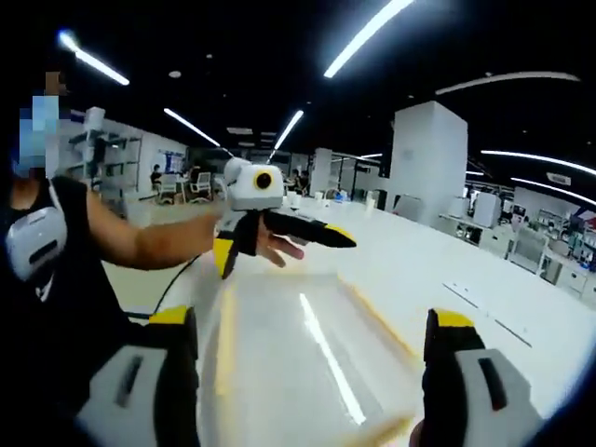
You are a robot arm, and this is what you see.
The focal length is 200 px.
the spot at pixel (386,371) observed depth (centimeters): 17
estimated depth of the spot at pixel (413,148) (centimeters): 273
lens-to-spot at pixel (383,295) distance (centimeters): 34
which nearer the spot at pixel (358,310) vs the spot at pixel (426,218): spot at pixel (358,310)
range to the spot at pixel (313,250) (centimeters): 54
Euclidean distance the spot at pixel (313,250) to the spot at pixel (413,148) (centimeters): 311
Euclidean the spot at pixel (358,310)–the spot at pixel (383,295) (centimeters): 8
camera-to-spot at pixel (356,354) distance (centimeters): 20
